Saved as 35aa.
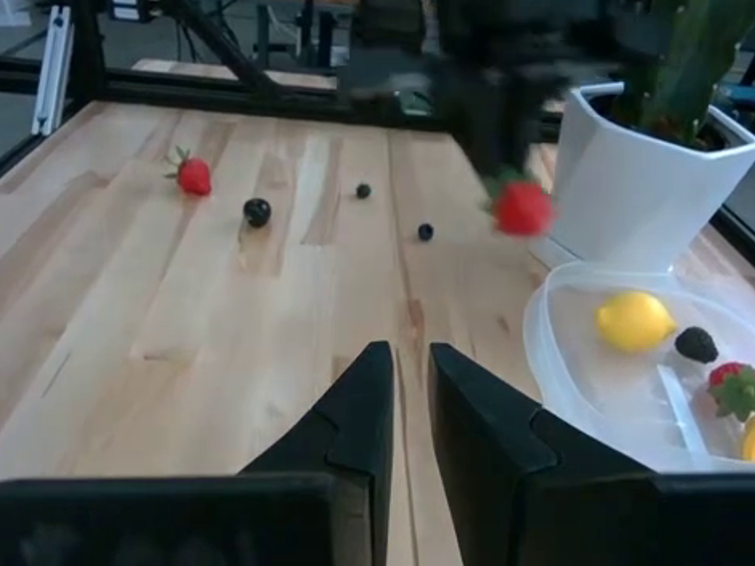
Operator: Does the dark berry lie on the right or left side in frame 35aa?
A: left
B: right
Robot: A
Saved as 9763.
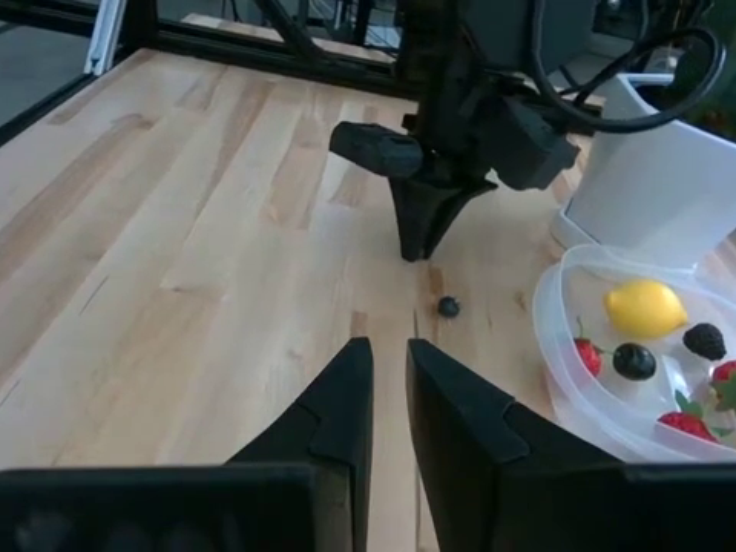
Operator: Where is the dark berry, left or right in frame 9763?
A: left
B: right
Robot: B
